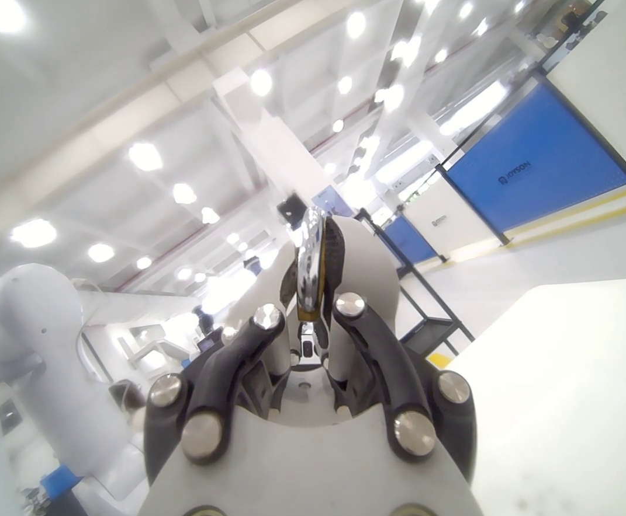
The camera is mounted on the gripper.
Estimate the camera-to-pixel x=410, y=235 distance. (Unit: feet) Approx. 14.7 ft.
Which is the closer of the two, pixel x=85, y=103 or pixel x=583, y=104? Pixel x=583, y=104.
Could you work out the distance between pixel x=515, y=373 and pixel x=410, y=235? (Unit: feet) Approx. 13.9 ft.
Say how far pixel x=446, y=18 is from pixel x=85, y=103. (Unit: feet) Approx. 14.4 ft.
